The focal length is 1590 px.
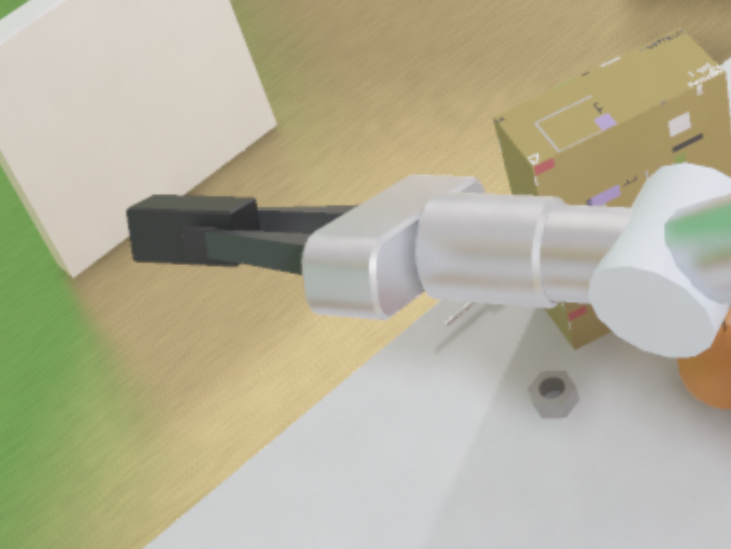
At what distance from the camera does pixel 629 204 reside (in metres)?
1.145

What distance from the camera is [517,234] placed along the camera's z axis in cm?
87.6

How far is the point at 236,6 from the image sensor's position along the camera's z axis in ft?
9.487

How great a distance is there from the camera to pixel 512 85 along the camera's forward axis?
8.420 ft

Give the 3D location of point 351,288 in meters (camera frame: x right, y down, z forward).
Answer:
(-0.007, 0.008, 0.877)

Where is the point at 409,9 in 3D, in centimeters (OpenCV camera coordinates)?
(7.7, -46.1, 276.3)

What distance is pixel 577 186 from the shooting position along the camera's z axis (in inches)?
43.75

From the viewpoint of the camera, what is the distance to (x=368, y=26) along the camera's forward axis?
2760 millimetres

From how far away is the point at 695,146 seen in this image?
1.134 metres

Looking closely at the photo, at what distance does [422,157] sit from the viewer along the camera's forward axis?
8.216 ft

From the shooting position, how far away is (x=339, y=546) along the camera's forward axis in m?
1.159
